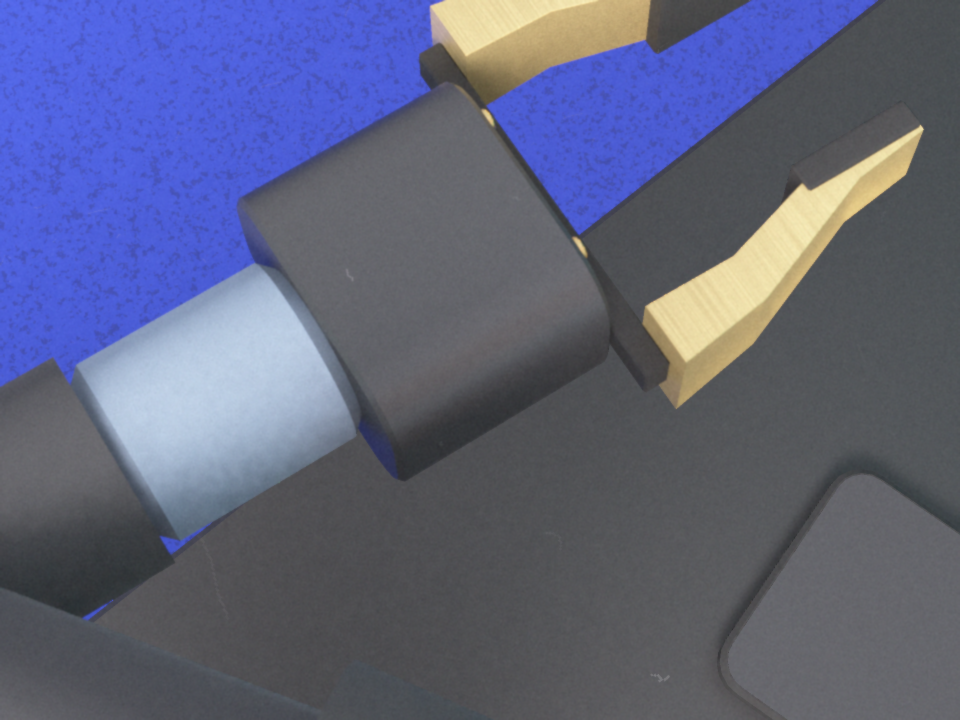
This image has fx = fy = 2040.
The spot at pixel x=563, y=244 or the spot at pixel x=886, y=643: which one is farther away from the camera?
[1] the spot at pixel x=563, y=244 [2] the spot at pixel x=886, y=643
2
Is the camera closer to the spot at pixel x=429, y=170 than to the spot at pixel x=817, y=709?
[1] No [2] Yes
2
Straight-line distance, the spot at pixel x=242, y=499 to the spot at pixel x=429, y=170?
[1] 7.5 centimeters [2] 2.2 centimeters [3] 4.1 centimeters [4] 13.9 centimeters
1
